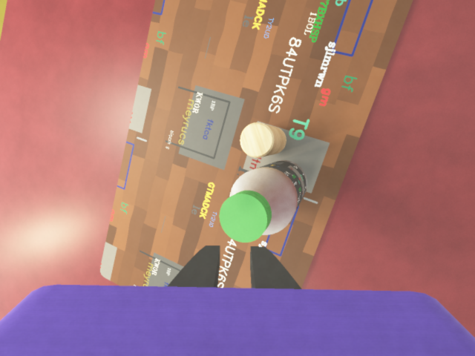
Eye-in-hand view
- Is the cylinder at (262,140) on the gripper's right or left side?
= right
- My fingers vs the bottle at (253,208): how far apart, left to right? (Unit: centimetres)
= right 1.1
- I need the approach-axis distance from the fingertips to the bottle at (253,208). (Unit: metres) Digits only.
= 0.022
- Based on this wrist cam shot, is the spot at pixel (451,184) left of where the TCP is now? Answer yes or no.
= no
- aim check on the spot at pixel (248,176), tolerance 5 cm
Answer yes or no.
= yes
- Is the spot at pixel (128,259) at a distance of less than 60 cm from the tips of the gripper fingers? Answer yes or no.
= yes
